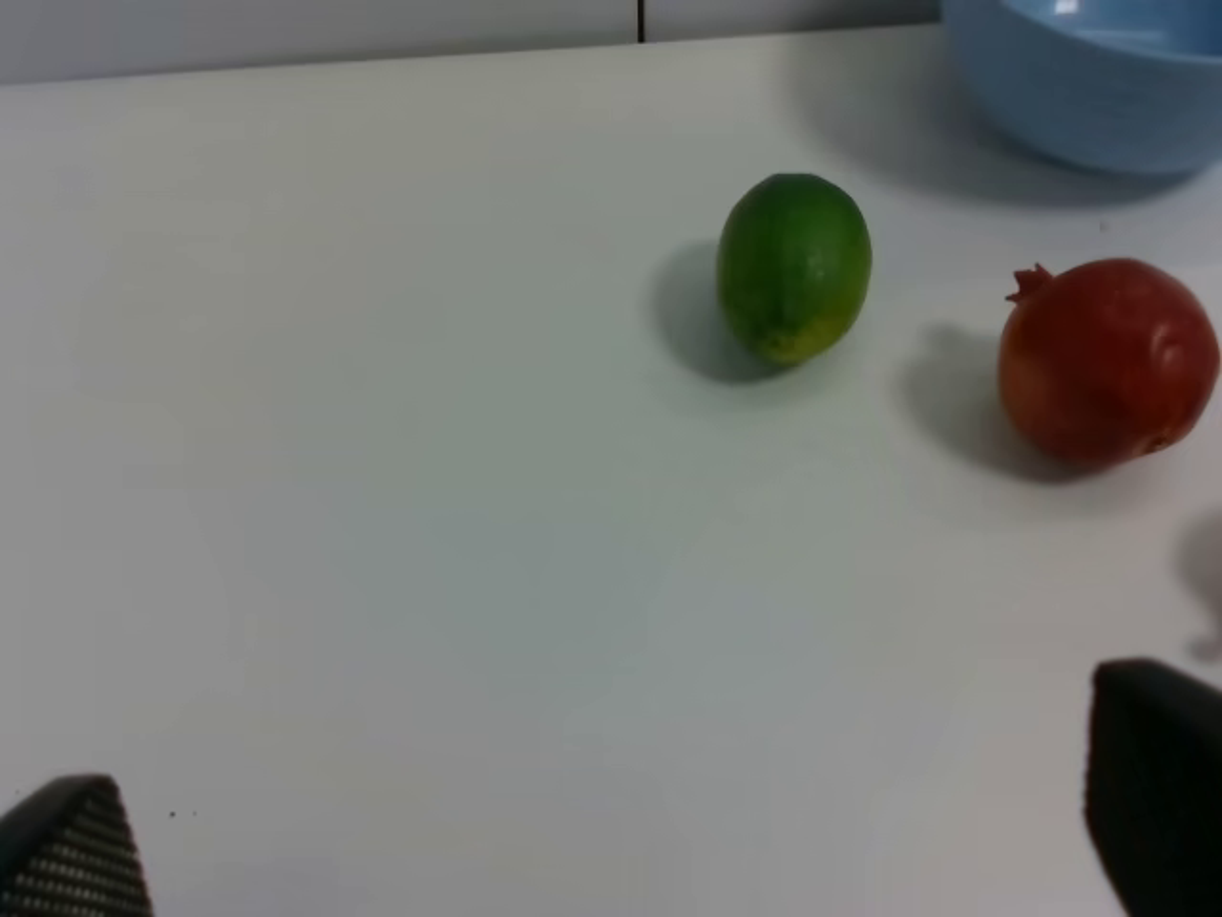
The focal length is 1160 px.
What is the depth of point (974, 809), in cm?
35.9
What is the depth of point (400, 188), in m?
0.570
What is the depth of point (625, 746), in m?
0.375
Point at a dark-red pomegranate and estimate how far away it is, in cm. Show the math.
Pixel: (1108, 362)
Endpoints: (1098, 260), (1118, 463)
Apparent span = √((1118 - 1098)² + (463 - 260)²) = 204 px
True span ≈ 7.3 cm
Distance from the camera = focal length · true span / apparent span = 1160 · 7.3 / 204 = 41.5 cm
